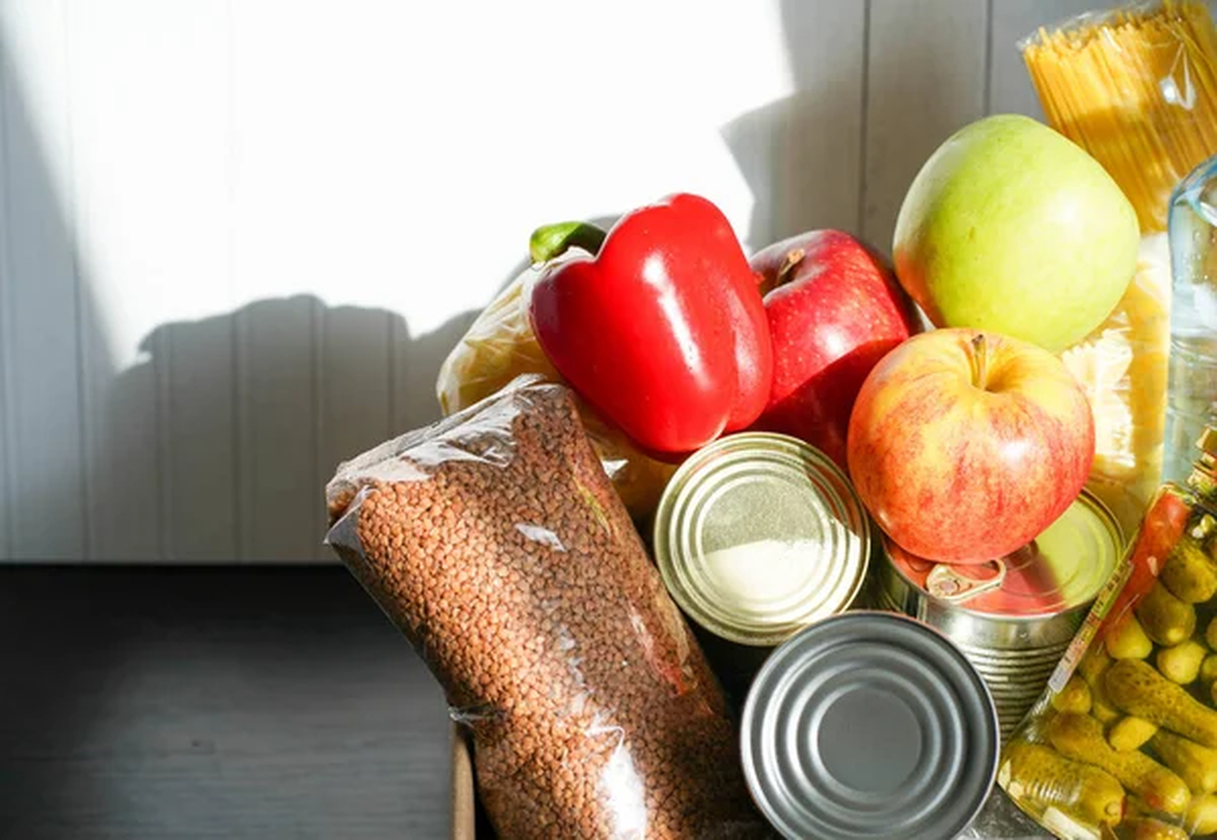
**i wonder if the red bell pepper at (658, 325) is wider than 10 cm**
No.

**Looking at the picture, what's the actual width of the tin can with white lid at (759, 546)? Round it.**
7 cm.

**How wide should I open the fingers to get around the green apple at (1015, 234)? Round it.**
8 cm.

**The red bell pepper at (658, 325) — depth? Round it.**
74 cm.

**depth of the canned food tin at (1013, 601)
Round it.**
72 cm.

